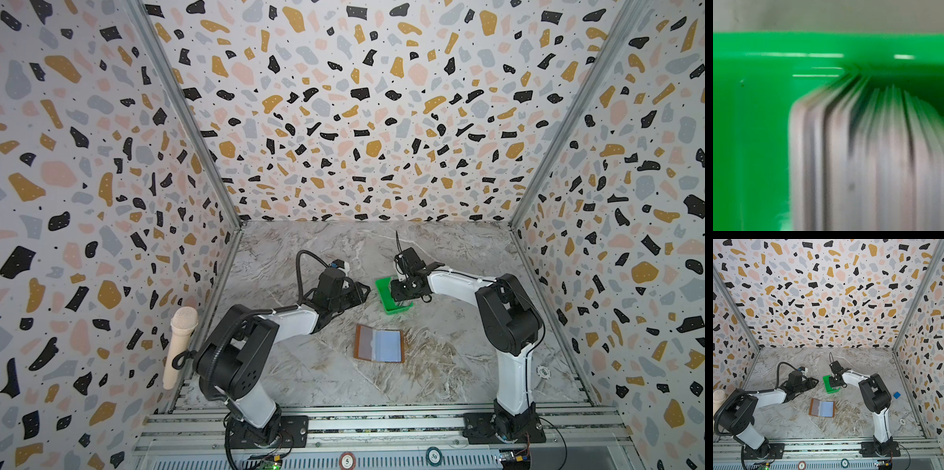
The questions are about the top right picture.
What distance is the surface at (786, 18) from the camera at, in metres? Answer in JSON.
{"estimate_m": 0.109}
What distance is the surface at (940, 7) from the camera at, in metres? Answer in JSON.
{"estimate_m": 0.088}
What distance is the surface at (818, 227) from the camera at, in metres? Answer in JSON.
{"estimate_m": 0.053}
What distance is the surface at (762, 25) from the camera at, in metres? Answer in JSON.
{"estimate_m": 0.112}
